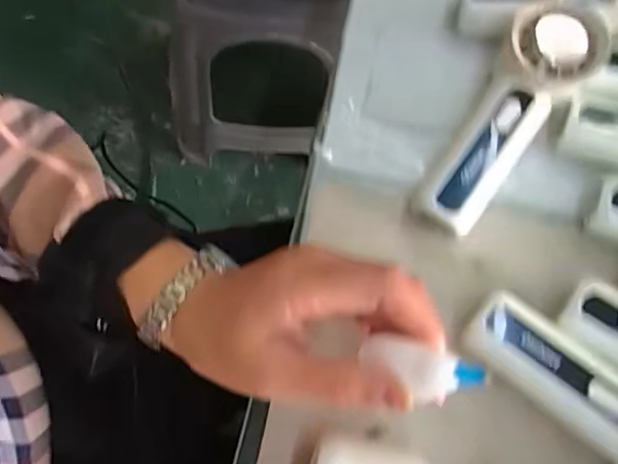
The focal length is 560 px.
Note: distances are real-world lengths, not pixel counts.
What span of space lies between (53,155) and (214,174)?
0.843 m

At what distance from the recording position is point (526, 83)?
343 mm

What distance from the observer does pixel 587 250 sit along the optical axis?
0.353m

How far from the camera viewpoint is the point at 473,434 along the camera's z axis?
322mm

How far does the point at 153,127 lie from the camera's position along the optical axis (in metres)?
1.197

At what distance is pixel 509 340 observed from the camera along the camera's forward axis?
0.982ft

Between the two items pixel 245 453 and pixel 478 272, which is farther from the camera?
pixel 478 272

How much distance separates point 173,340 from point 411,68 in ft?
0.788

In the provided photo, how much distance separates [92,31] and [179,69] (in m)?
0.416

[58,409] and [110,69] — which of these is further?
[110,69]

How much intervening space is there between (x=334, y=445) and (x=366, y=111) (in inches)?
8.50

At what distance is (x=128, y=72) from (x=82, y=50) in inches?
4.43

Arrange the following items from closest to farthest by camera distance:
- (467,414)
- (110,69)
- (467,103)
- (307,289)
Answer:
(307,289) < (467,414) < (467,103) < (110,69)

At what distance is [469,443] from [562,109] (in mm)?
212

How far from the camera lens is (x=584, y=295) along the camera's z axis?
1.029ft

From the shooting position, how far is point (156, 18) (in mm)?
1238

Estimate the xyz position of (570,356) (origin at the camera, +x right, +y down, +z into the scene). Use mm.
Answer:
(138, 66, 296)

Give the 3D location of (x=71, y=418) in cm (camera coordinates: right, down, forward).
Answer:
(-14.7, 11.5, 34.6)

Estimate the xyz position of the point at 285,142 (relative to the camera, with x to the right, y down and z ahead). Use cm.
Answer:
(-4.2, -16.2, 101.9)

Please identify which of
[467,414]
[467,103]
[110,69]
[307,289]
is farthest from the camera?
[110,69]

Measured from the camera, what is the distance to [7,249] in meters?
0.315

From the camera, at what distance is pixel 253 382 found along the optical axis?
0.875 ft

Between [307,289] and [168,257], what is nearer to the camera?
[307,289]
